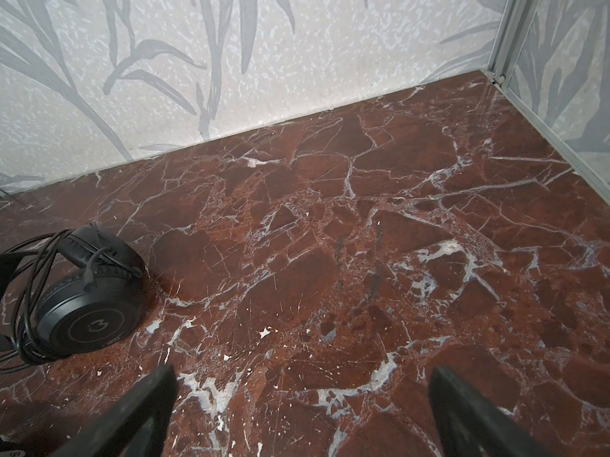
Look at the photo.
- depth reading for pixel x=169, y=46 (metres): 0.456
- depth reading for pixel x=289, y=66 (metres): 0.495
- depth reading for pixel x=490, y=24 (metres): 0.465
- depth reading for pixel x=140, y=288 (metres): 0.331
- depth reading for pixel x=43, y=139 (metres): 0.565
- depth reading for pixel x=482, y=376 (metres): 0.236
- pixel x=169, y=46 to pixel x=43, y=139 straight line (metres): 0.379
